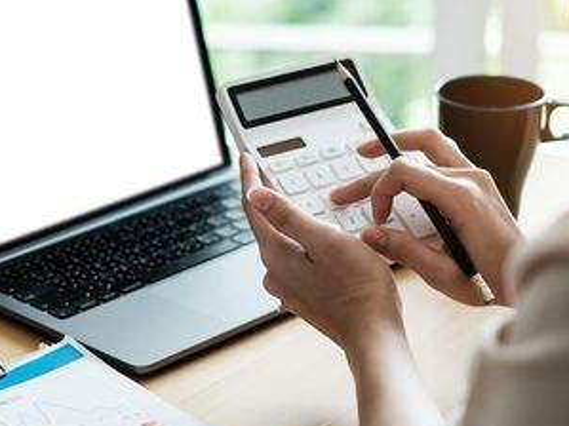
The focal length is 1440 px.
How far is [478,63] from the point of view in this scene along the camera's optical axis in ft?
7.40

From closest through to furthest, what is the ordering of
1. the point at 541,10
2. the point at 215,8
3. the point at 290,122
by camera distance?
1. the point at 290,122
2. the point at 541,10
3. the point at 215,8

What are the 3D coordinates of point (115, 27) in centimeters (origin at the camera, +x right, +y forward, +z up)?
(-15, 131, 17)

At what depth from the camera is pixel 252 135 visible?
117 cm

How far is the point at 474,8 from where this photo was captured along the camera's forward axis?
2228mm

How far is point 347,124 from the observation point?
1204 mm

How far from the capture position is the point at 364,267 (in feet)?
3.18

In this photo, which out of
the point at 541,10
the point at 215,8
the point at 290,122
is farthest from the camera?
the point at 215,8

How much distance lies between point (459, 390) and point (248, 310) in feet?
0.61

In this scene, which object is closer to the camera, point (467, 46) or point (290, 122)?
point (290, 122)

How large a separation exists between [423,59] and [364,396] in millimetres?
2159

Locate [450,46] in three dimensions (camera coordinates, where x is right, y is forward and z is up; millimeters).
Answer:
(258, 2264, 260)

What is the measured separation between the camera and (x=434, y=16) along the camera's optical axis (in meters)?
2.25

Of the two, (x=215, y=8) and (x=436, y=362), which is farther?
(x=215, y=8)

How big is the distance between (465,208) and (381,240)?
0.06 meters

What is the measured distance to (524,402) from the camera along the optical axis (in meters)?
0.62

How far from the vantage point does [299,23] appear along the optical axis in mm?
3095

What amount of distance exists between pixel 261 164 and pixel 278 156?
2 cm

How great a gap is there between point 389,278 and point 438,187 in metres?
0.10

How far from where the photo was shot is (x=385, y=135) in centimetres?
111

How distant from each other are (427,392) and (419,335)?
0.61ft

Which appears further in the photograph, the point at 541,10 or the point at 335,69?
the point at 541,10

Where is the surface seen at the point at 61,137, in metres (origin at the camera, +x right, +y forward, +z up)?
(-0.20, 1.27, 0.07)
